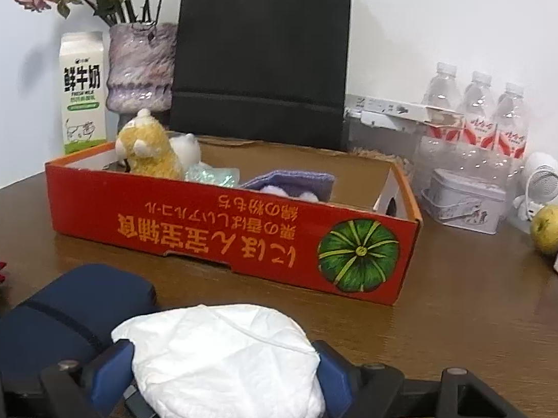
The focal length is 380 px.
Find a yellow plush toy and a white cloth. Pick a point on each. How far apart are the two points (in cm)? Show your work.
Yellow plush toy: pixel (143, 143), depth ≈ 38.9 cm
White cloth: pixel (228, 378), depth ≈ 11.8 cm
Offset in the image plane ≈ 18.3 cm
Depth offset = 38.9 − 11.8 = 27.1 cm
Distance = √(offset in the image plane² + depth offset²) = √(18.3² + 27.1²) = 32.7 cm
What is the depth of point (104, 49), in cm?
51.2
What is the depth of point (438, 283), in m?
0.300
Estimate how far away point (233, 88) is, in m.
0.494
